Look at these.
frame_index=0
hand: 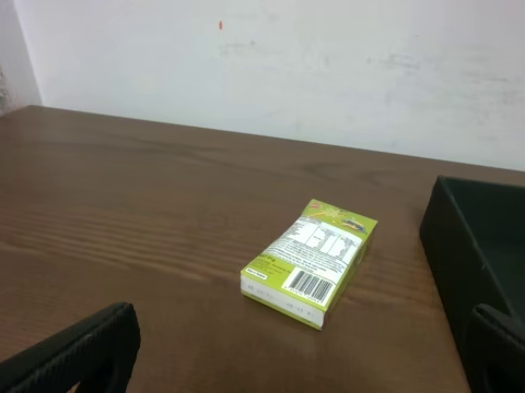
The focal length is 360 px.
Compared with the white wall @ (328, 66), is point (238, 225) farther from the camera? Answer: no
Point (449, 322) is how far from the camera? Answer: It's 11.4 inches away.
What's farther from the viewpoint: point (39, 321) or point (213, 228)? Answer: The more distant is point (213, 228).
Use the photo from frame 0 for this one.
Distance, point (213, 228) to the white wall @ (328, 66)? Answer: About 12.8 inches apart.
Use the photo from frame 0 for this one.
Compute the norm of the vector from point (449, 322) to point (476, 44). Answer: roughly 16.3 inches
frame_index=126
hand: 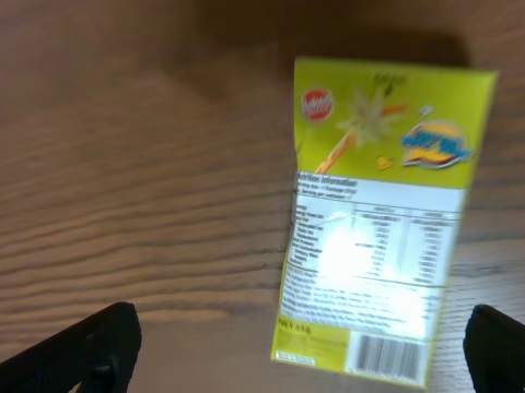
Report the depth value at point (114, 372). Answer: The camera is 3.5 inches from point (114, 372).
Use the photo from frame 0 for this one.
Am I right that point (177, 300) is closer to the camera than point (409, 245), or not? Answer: yes
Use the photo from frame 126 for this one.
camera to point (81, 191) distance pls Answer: Roughly 8.8 inches.
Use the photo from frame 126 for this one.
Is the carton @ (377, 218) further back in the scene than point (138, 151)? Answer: no
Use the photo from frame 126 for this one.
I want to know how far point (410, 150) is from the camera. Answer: Looks like 5.5 inches.
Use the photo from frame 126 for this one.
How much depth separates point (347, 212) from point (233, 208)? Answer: by 2.0 inches
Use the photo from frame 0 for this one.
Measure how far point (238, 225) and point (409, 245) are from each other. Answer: Around 7.6 inches.
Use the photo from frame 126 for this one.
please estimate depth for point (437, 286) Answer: It's 5.9 inches away.
